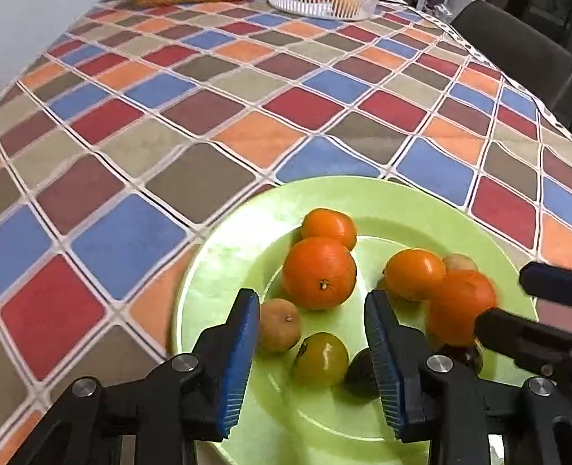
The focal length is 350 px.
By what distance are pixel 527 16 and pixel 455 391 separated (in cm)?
198.8

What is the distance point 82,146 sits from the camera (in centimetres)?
28.7

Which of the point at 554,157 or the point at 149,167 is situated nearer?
the point at 149,167

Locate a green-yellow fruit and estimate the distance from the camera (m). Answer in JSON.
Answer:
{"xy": [322, 359], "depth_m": 0.157}

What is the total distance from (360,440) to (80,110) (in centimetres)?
40.2

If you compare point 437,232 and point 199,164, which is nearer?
point 437,232

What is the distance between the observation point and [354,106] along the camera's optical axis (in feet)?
1.186

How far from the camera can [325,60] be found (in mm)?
440

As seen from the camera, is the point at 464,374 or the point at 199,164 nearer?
the point at 464,374

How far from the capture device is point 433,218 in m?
0.236

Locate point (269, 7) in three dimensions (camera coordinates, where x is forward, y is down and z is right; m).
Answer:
(0.618, -0.467, -0.042)

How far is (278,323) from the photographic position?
0.166m

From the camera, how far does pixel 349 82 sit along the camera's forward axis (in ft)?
1.314

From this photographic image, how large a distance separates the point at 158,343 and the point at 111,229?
0.315 feet

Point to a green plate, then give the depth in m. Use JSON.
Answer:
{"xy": [226, 256], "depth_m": 0.202}

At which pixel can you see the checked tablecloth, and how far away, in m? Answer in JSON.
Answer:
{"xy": [203, 98], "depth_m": 0.348}

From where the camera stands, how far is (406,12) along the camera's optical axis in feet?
2.432

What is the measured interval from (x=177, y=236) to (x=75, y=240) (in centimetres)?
7.9

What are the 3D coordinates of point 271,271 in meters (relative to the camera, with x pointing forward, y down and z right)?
(0.209, 0.023, -0.009)

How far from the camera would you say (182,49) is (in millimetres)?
439
